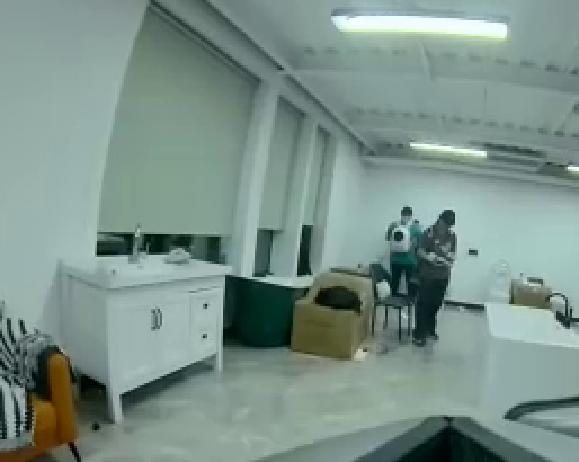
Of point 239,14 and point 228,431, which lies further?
point 239,14

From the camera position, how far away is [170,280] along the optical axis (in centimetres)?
213.0

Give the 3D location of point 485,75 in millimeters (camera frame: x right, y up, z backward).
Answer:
(1588, 1432, -2531)

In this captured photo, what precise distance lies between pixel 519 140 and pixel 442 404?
360.5cm

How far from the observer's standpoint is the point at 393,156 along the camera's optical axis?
16.436 ft

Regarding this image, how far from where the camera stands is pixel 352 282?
319.9 cm

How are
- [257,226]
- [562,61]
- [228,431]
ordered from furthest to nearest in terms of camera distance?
1. [257,226]
2. [562,61]
3. [228,431]

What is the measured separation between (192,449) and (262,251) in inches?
110.44

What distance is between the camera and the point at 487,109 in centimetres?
353.5

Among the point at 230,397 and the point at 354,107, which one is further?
the point at 354,107

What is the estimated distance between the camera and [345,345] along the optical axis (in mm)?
2883

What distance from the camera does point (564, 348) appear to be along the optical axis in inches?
62.68

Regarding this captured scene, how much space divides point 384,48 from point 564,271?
12.608ft

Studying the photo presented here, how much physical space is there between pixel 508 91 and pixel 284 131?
8.484 ft

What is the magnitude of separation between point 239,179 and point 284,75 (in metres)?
1.197

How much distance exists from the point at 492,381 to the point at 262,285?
76.34 inches

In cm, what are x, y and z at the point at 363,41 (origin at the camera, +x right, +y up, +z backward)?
(55.9, 174.7, -295.3)

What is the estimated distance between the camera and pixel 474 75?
8.471 feet

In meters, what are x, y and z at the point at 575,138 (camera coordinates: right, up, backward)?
(3.569, 1.343, -3.323)

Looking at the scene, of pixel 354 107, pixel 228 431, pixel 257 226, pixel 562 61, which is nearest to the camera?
pixel 228 431

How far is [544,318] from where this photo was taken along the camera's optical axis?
2.317 metres

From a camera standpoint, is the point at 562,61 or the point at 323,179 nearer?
the point at 562,61

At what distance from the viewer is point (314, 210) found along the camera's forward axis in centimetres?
503.7
